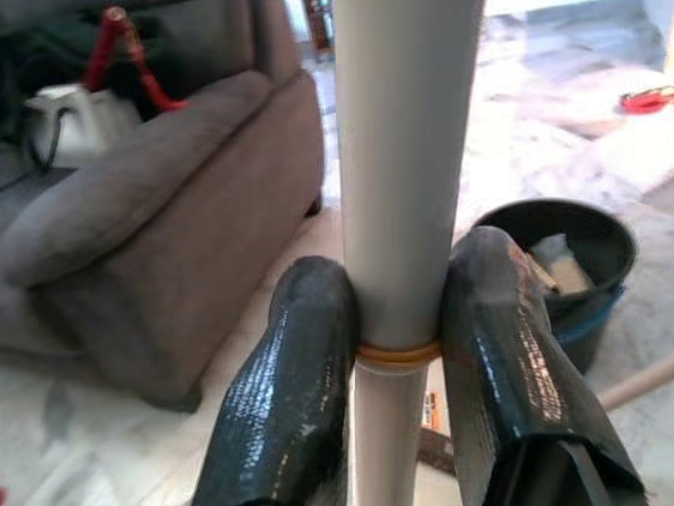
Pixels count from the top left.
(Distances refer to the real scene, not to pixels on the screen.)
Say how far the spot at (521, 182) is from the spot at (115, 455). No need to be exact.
127 centimeters
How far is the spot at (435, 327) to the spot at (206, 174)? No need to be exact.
90 centimeters
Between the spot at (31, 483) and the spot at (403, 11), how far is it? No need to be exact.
122 centimeters
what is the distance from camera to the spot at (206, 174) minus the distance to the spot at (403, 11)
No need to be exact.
88 centimeters
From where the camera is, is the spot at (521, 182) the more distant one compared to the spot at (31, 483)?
Yep
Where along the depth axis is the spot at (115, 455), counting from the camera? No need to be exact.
101 centimeters
